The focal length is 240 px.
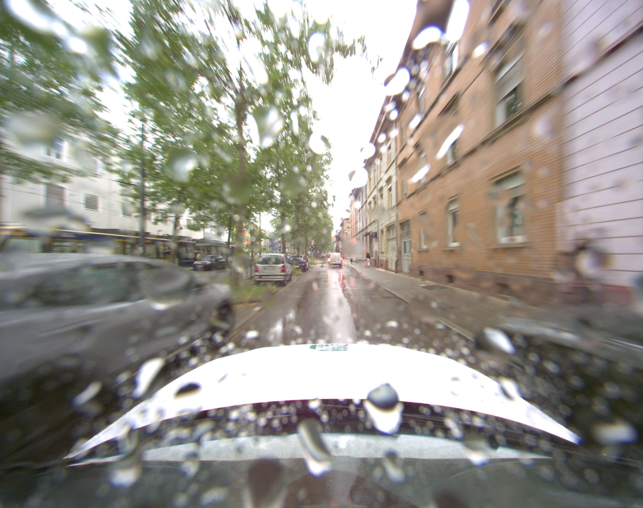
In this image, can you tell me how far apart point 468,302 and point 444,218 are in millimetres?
4599

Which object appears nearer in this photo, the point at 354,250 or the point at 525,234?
the point at 525,234

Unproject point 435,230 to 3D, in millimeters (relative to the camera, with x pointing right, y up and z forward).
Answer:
(4978, 987, 10929)

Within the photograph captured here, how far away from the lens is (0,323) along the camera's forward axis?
1.47m

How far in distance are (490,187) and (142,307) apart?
8.67 m

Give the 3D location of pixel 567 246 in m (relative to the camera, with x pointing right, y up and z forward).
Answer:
(4.25, 0.10, 4.24)

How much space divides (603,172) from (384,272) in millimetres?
14143

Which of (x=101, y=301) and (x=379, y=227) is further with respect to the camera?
(x=379, y=227)

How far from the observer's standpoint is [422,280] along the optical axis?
38.7 ft

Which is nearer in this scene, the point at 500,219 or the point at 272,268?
the point at 500,219

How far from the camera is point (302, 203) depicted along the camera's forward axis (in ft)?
59.7

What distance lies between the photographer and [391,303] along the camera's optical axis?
293 inches

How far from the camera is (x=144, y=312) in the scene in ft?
8.04

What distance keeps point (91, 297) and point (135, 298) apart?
1.27 ft

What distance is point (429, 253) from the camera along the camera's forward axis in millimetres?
11630

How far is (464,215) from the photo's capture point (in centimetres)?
867

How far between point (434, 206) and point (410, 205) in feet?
10.4

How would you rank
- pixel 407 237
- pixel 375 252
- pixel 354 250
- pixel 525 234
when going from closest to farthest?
1. pixel 525 234
2. pixel 407 237
3. pixel 375 252
4. pixel 354 250

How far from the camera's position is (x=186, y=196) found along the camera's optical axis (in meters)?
8.55

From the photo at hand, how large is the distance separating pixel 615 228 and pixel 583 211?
63cm

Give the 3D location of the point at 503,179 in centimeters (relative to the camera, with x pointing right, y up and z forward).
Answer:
(508, 207, 689)

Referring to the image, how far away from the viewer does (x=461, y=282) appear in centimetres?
867

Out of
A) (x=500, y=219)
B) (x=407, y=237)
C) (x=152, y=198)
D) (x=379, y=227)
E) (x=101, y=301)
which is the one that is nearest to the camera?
(x=101, y=301)
